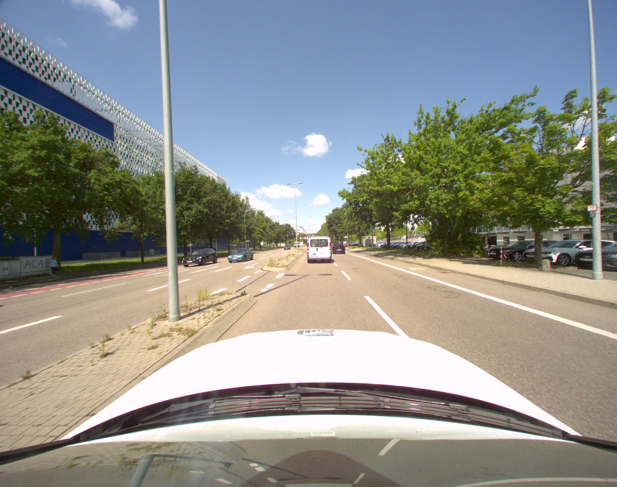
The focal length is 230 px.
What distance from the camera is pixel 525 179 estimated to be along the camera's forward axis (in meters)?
10.2

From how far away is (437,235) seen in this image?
1976 centimetres

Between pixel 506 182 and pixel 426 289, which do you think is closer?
pixel 426 289

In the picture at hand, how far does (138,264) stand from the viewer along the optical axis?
28886 millimetres

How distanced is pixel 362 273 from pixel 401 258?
9.22m

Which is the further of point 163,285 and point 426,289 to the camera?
point 163,285

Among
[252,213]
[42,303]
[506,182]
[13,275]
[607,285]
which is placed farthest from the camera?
[252,213]

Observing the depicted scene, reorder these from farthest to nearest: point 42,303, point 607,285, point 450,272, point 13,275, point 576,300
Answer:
point 13,275, point 450,272, point 42,303, point 607,285, point 576,300

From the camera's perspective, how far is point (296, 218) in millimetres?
33867

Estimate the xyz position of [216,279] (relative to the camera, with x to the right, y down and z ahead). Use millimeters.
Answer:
(-4530, 1730, 10844)

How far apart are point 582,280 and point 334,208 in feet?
229

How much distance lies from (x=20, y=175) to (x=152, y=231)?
17622mm

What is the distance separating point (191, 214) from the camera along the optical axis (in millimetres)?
36374

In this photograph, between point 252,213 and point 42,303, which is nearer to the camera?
point 42,303

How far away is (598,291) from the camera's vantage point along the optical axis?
6110 millimetres

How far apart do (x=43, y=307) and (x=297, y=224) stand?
2801 cm

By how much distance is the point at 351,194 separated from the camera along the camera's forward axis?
31535mm

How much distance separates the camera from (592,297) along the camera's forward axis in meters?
5.72

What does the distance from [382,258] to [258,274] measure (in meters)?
13.0

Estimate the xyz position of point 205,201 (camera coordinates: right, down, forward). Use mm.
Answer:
(-17350, -6462, 37296)

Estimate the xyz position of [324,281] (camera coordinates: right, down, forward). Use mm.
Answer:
(451, 1538, 9200)

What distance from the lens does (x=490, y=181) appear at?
12857mm

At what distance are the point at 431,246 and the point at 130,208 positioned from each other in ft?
104
